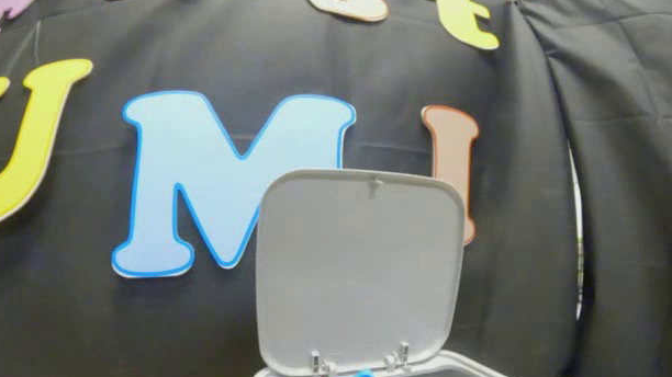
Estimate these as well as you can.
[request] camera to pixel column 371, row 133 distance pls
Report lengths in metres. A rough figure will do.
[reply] 0.66 metres
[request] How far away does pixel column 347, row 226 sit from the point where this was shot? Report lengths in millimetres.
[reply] 309 millimetres
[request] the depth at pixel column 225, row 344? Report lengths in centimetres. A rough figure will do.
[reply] 47 centimetres
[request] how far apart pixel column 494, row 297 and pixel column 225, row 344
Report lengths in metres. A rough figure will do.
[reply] 0.56 metres
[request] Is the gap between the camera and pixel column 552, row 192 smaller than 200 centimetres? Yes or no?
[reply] Yes
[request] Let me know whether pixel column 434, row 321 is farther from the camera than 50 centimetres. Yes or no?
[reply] No
